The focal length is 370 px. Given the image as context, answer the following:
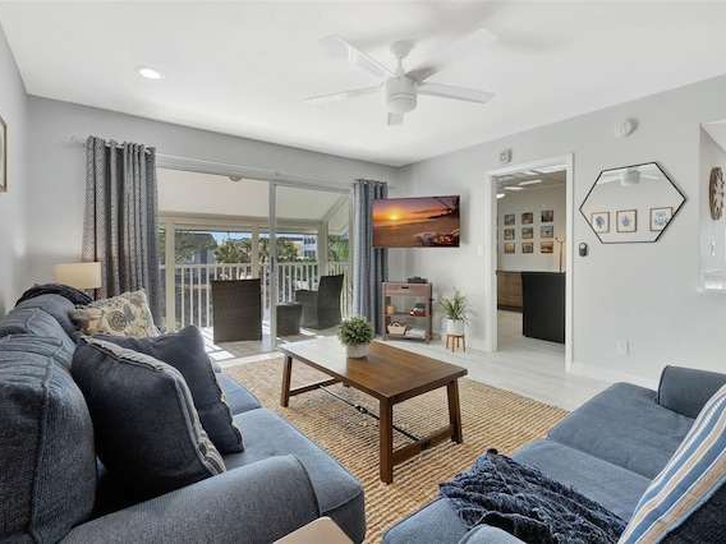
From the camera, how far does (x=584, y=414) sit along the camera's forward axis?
1569 mm

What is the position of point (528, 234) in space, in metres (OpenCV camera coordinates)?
(3.28, -0.75, 7.24)

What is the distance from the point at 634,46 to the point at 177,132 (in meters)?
3.73

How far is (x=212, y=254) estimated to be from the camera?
5.37 meters

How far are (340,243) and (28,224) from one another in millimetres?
3137

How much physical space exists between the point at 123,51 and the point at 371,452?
286cm

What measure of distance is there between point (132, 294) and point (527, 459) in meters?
2.39

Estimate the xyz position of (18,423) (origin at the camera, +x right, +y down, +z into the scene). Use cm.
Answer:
(-58, 26, 63)

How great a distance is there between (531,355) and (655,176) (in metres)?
2.11

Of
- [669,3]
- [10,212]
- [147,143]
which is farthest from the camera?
[147,143]

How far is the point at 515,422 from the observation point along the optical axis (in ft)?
7.96

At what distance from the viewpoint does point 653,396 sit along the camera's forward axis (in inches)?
67.8

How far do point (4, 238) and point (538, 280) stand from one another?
501 centimetres

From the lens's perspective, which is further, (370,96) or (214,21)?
(370,96)

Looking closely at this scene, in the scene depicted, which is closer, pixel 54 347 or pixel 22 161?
pixel 54 347

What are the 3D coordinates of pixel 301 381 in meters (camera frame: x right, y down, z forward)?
(-0.53, 0.94, 3.18)

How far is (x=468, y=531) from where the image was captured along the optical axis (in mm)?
828

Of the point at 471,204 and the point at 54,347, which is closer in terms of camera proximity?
the point at 54,347

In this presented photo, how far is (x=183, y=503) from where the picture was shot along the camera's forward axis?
0.80 meters

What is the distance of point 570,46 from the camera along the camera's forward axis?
2234 millimetres

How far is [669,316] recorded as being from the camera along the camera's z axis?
2908mm

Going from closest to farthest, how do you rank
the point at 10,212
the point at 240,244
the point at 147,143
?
1. the point at 10,212
2. the point at 147,143
3. the point at 240,244

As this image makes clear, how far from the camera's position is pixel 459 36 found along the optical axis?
2.16 m
